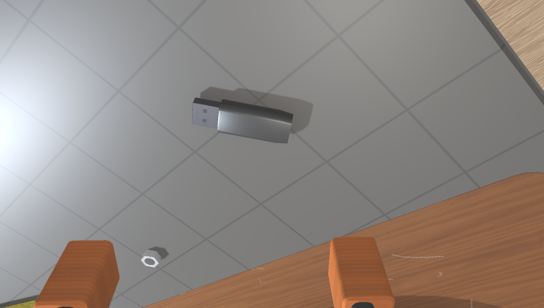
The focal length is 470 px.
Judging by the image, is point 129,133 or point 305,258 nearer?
point 129,133

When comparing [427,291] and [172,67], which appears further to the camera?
[427,291]

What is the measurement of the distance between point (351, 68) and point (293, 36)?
0.091 ft

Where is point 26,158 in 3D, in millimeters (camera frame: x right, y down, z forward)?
(-130, 2, 251)

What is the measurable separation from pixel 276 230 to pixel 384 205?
2.39 inches

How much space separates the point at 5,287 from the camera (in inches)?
13.13

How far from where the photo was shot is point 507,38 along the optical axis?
980 mm

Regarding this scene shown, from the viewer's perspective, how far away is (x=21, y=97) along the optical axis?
0.741 feet

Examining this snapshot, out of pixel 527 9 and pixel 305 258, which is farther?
pixel 527 9

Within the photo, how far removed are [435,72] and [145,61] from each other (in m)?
0.122

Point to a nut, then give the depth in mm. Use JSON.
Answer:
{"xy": [151, 258], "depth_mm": 284}

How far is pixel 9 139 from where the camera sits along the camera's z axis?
0.244 meters

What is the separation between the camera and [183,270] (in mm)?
296

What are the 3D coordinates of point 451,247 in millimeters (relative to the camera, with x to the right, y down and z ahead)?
(97, 50, 254)

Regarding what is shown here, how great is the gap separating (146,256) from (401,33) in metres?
0.193

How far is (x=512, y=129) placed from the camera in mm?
205

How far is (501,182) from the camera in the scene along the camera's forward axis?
223 mm

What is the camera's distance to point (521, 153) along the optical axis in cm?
21.2

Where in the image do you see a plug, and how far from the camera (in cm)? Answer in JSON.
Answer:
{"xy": [243, 119], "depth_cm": 20.9}
